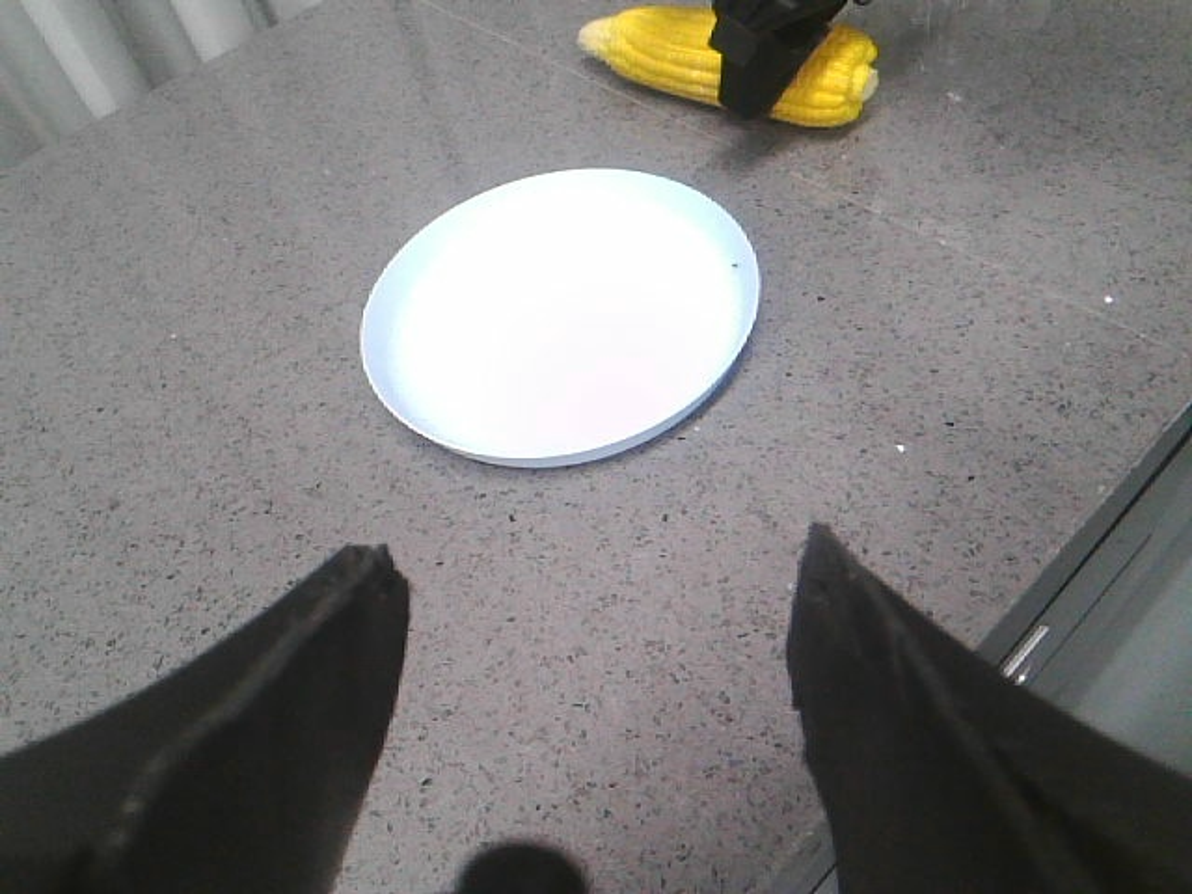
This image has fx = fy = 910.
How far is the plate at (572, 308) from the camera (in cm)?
40.5
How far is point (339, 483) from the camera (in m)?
0.390
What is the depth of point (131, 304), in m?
0.491
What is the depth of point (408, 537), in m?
0.366
